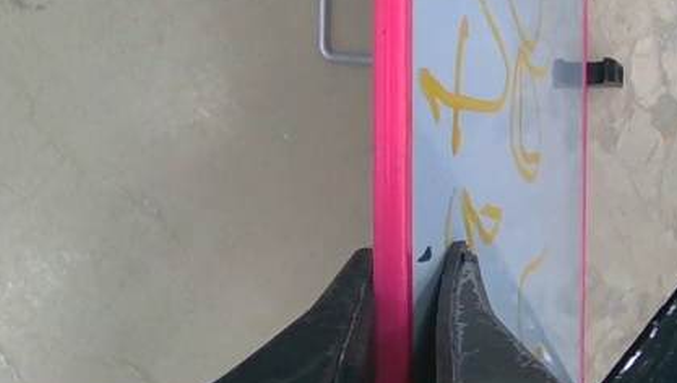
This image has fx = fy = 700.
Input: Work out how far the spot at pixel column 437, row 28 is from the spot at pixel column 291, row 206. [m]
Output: 0.245 m
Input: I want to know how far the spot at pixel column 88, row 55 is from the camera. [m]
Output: 0.345 m
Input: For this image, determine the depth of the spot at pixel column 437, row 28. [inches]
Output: 5.1 in
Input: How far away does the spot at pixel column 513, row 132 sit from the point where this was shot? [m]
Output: 0.194 m
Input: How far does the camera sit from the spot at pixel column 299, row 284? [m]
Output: 0.371 m
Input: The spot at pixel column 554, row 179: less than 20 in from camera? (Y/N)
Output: Y
